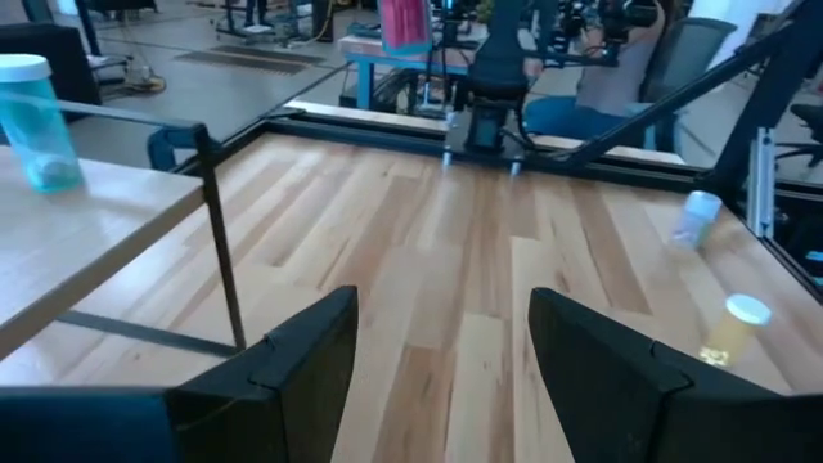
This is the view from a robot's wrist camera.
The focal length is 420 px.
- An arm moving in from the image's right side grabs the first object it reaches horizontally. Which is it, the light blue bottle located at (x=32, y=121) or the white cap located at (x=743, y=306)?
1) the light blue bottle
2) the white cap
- 2) the white cap
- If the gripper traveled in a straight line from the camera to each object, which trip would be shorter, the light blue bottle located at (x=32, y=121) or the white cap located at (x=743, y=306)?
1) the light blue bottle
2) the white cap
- 1) the light blue bottle
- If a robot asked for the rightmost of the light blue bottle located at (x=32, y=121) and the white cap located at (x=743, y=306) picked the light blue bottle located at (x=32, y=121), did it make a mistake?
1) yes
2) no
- 1) yes
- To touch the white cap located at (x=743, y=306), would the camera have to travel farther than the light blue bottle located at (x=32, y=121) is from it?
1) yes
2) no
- 1) yes
